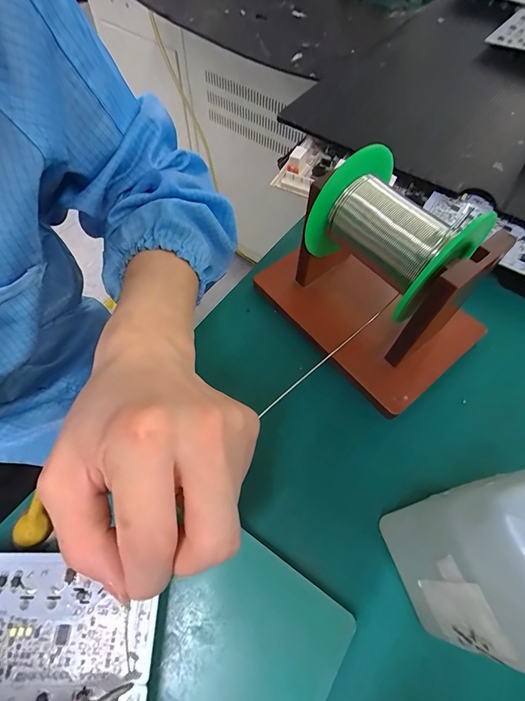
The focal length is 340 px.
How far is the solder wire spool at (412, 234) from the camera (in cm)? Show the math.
Opposite edges: (344, 160), (467, 259)
Real size: about 9.3 cm
Size in the image = sqrt((467 - 344)^2 + (259 - 160)^2) = 158 px
Depth = focal length * real size / size in the image = 340 * 9.3 / 158 = 20.0 cm
